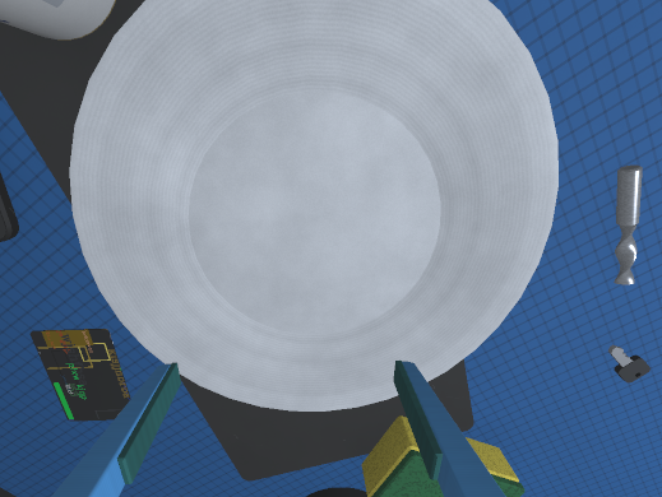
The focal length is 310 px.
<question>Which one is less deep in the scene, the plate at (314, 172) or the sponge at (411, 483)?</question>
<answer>The plate is closer to the camera.</answer>
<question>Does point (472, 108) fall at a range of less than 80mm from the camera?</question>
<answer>Nope</answer>
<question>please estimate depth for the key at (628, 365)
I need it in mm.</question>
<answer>Depth: 250mm.</answer>
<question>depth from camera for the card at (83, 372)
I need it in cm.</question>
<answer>Somewhere near 20.9cm.</answer>
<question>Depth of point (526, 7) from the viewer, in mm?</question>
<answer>160mm, roughly.</answer>
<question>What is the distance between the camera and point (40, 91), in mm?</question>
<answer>It's 146mm away.</answer>
